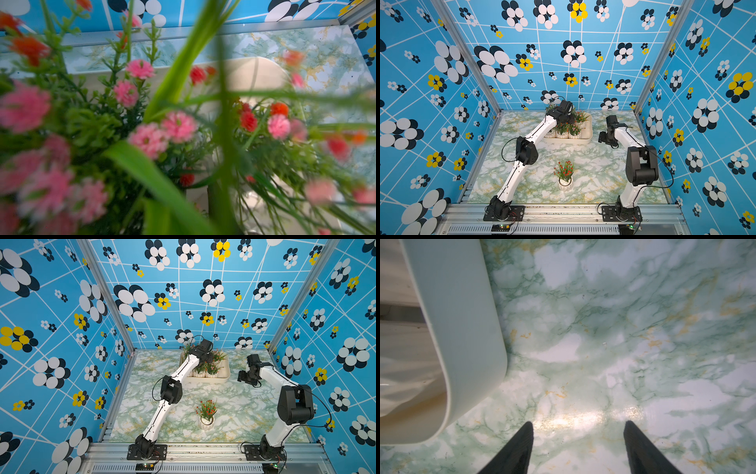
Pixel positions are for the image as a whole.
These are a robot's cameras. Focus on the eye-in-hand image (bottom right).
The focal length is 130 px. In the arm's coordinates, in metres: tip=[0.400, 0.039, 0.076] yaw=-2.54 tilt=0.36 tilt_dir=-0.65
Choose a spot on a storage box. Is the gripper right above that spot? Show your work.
Storage box: pixel (461, 320)
Going straight down, the gripper lands at: (582, 391)
Error right in the picture ≈ -0.089 m
Error up in the picture ≈ 0.073 m
Picture right, in the arm's axes = (cos(yaw), sin(yaw)) = (cos(-2.54), sin(-2.54)) = (-0.824, -0.566)
Picture up, in the arm's axes = (-sin(yaw), cos(yaw)) = (0.566, -0.824)
Move = error right × picture right + error up × picture up = -0.089 × (-0.824, -0.566) + 0.073 × (0.566, -0.824) = (0.115, -0.010) m
New position = tip + move = (0.400, 0.039) + (0.115, -0.010) = (0.515, 0.029) m
Length of the move = √(0.115² + (-0.010)²) = 0.115 m
Lined up (within 0.02 m)? 0.115 ≥ 0.02, so no
